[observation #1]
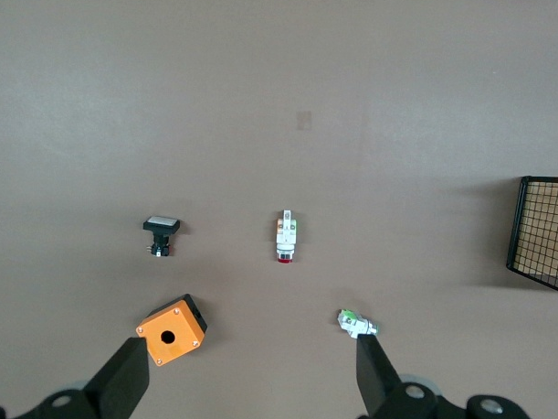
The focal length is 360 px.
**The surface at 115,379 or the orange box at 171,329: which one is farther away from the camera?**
orange box at 171,329

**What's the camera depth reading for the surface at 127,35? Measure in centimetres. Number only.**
55

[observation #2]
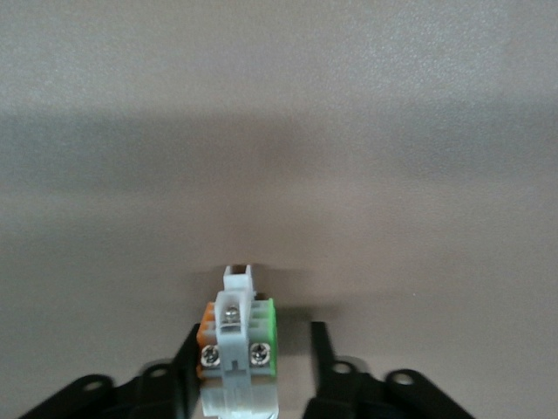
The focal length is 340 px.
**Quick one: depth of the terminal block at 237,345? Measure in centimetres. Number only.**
12

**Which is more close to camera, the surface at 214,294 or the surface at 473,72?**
surface at 473,72

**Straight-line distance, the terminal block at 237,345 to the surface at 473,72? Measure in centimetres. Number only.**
14

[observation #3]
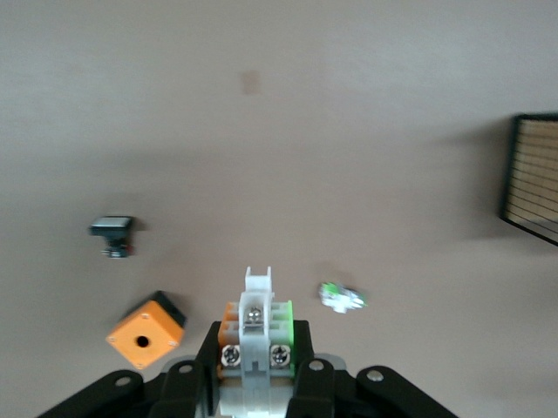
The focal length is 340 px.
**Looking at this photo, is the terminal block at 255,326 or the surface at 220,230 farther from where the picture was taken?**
surface at 220,230

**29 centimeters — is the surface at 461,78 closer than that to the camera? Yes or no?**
No

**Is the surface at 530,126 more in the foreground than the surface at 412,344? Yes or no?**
Yes

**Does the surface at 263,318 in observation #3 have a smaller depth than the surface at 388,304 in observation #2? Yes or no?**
Yes

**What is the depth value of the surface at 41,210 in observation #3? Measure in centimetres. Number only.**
49

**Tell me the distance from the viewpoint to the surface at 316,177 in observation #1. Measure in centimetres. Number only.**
58

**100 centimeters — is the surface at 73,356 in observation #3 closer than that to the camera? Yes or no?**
Yes

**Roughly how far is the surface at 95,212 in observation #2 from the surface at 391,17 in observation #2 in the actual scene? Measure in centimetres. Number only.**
14

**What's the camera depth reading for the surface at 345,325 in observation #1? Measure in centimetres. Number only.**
57

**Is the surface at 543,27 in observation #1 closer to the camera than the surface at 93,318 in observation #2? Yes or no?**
No

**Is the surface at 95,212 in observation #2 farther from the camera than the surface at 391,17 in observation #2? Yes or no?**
Yes

